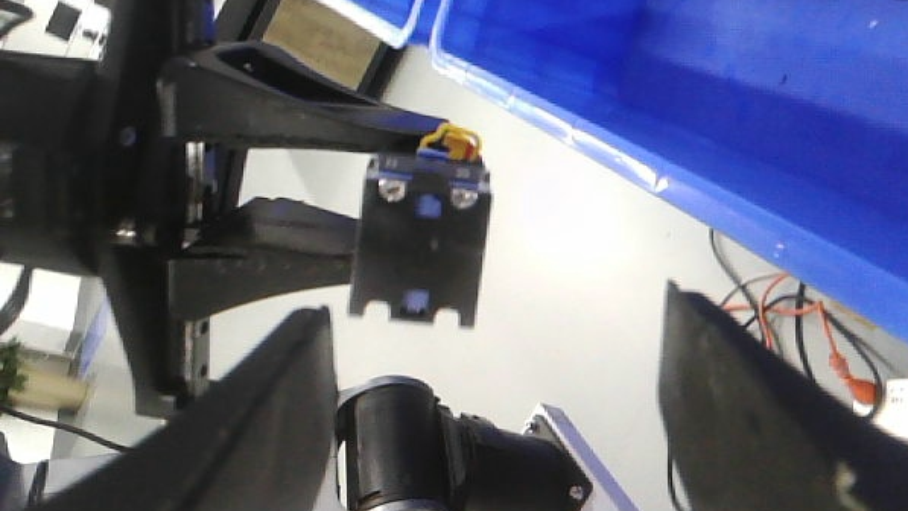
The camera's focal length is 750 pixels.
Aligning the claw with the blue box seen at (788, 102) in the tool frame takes 177 mm right and 60 mm down.
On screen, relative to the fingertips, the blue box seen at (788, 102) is higher.
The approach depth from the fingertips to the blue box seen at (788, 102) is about 334 mm.
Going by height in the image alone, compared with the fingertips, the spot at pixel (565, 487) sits lower.
